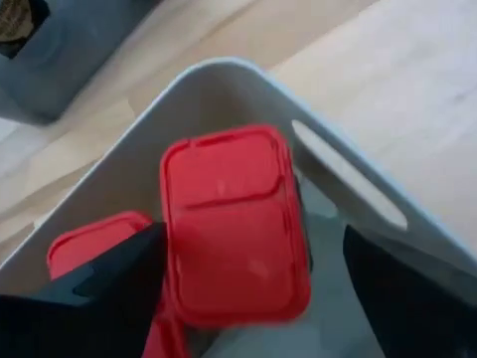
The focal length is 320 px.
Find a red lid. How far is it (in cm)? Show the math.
Location: (237, 260)
Endpoints: (220, 133), (244, 322)
Span in pixels = sqrt((244 - 220)**2 + (322 - 133)**2) = 191 px
Real span ~ 6.0 cm
Depth = focal length * real span / span in pixels = 320 * 6.0 / 191 = 10.1 cm
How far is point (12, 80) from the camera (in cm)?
20.5
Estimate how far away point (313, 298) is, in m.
0.176
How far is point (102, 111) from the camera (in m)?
0.238
